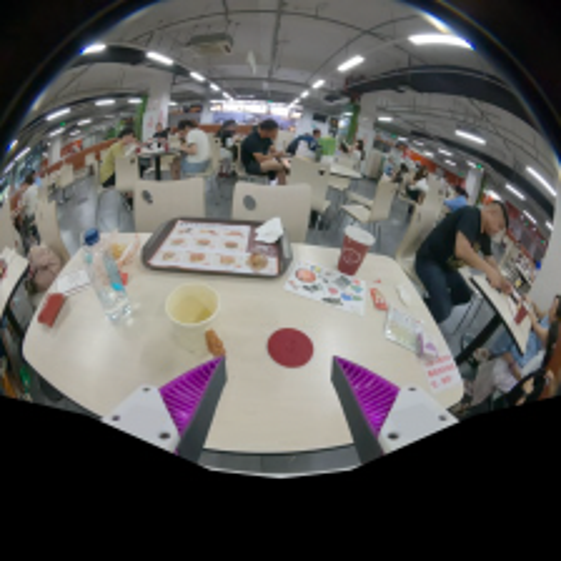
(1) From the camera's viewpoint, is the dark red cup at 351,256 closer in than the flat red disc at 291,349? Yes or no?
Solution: No.
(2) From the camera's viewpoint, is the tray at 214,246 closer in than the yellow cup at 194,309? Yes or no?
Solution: No.
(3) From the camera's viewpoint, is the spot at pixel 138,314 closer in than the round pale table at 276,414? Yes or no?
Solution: No.
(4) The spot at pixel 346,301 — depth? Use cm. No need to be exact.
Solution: Its depth is about 54 centimeters.
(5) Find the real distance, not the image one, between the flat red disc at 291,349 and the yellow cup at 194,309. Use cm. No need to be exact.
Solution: It's about 20 centimeters.
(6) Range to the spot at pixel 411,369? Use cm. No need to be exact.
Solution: Somewhere near 39 centimeters.
